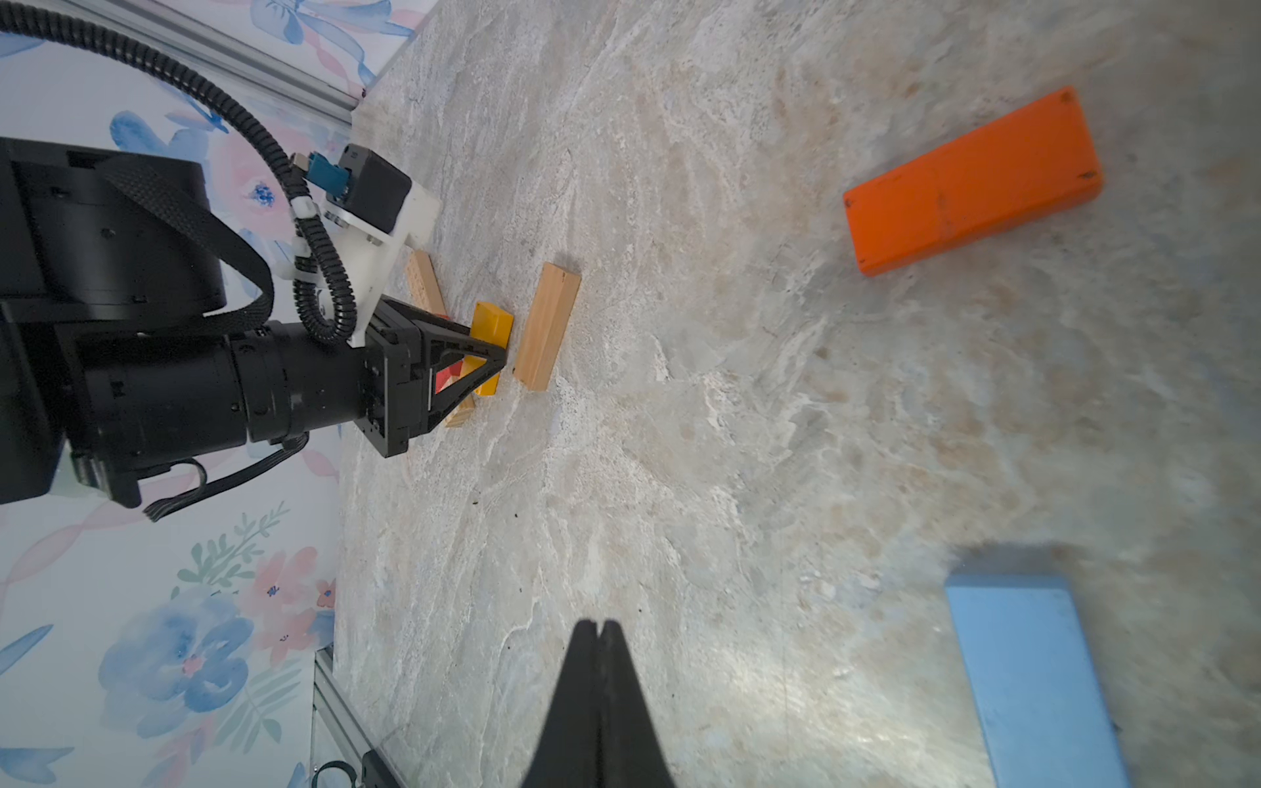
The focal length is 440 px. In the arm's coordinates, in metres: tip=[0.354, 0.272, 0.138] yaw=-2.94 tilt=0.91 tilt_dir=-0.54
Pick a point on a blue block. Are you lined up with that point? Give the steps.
Blue block: pixel (1031, 681)
Going straight down, the gripper lands at: (810, 546)
Error right in the picture: about 0.065 m
Error up in the picture: about -0.025 m
Picture right, in the arm's axes = (cos(yaw), sin(yaw)) = (cos(-2.94), sin(-2.94)) = (-0.980, -0.200)
Picture up, in the arm's axes = (-sin(yaw), cos(yaw)) = (0.200, -0.980)
Move = error right * picture right + error up * picture up = 0.065 * (-0.980, -0.200) + (-0.025) * (0.200, -0.980) = (-0.069, 0.011) m
Target = tip + move = (0.354, 0.272) + (-0.069, 0.011) = (0.285, 0.283) m
Length of the move = sqrt((-0.069)^2 + 0.011^2) = 0.070 m
Lined up (within 0.02 m)? 0.070 >= 0.02, so no
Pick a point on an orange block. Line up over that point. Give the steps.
Orange block: pixel (969, 180)
Going straight down, the gripper lands at: (810, 546)
Error right in the picture: about 0.060 m
Error up in the picture: about 0.120 m
Picture right, in the arm's axes = (cos(yaw), sin(yaw)) = (cos(-2.94), sin(-2.94)) = (-0.980, -0.200)
Picture up, in the arm's axes = (-sin(yaw), cos(yaw)) = (0.200, -0.980)
Move = error right * picture right + error up * picture up = 0.060 * (-0.980, -0.200) + 0.120 * (0.200, -0.980) = (-0.035, -0.130) m
Target = tip + move = (0.354, 0.272) + (-0.035, -0.130) = (0.319, 0.142) m
Length of the move = sqrt((-0.035)^2 + (-0.130)^2) = 0.135 m
Lined up before moving (within 0.02 m)? 0.135 >= 0.02, so no
